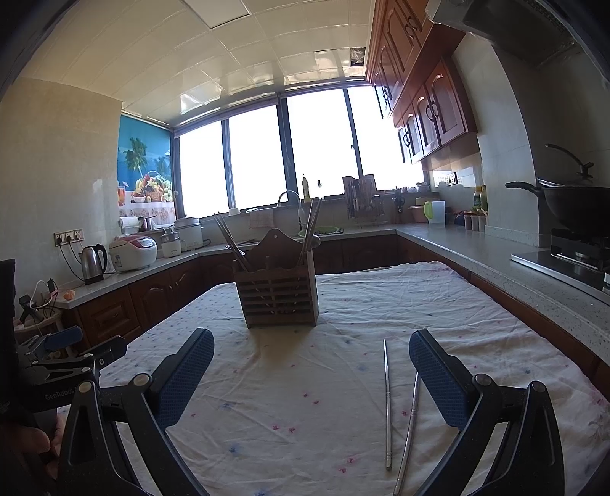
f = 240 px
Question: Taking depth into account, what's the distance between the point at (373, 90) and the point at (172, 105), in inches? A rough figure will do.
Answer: 81 inches

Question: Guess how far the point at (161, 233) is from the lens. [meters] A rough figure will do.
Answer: 1.83 meters

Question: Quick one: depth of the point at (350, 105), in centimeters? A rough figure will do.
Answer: 195 centimeters

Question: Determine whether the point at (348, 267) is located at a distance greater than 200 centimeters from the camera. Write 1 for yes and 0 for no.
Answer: 0

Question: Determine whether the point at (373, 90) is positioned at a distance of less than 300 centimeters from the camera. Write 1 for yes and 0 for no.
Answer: 1

